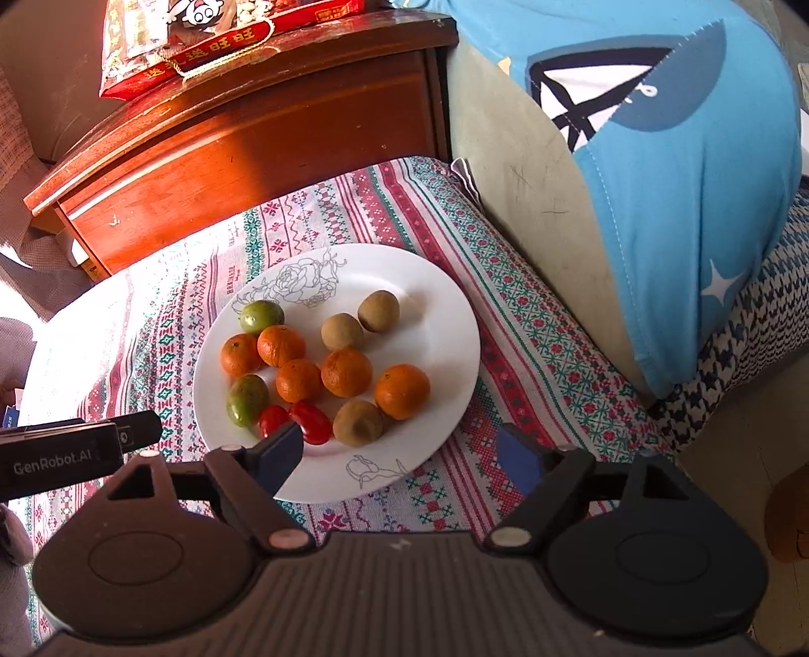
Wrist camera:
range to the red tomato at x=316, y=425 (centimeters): 21.3
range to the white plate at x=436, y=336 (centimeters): 25.0
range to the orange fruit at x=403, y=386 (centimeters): 20.6
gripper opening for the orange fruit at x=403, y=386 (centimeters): 3.0
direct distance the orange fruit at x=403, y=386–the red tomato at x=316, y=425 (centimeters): 5.7
